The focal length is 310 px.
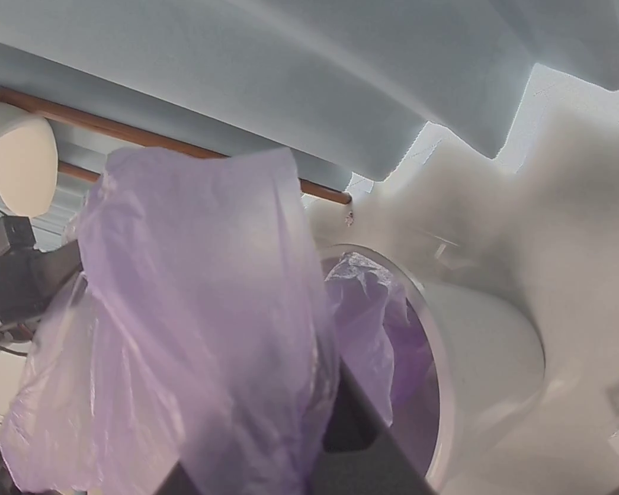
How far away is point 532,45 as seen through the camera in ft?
0.83

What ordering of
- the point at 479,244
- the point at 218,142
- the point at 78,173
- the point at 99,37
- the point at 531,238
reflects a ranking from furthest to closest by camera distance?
the point at 78,173
the point at 218,142
the point at 479,244
the point at 531,238
the point at 99,37

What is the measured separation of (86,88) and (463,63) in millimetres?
500

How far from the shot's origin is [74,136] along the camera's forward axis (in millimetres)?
519

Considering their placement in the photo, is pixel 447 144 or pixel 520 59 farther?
pixel 447 144

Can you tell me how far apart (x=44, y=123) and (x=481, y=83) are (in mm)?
666

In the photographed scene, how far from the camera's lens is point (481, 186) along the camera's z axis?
1.288 feet

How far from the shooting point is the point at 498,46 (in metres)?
0.25

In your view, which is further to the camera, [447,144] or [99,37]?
[447,144]

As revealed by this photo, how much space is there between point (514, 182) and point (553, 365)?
8.90 inches

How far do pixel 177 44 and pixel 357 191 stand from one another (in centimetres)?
45.4

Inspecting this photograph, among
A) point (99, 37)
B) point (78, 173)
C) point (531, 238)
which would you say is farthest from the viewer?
point (78, 173)

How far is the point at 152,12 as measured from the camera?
24.8cm

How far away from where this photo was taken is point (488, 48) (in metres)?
0.25

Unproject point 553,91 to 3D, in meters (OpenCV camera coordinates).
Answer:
(0.325, -0.184, 0.302)

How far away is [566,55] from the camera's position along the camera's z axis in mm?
224

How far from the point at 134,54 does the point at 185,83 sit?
0.232 feet

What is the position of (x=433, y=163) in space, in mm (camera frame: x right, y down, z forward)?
(207, -133, 472)

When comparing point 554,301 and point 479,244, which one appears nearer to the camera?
point 554,301

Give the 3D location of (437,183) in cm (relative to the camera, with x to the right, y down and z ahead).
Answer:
(20.5, -9.5, 46.2)

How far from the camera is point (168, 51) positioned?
285mm

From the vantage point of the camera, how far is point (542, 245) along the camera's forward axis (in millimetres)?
313

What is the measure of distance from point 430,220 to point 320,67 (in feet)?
0.93
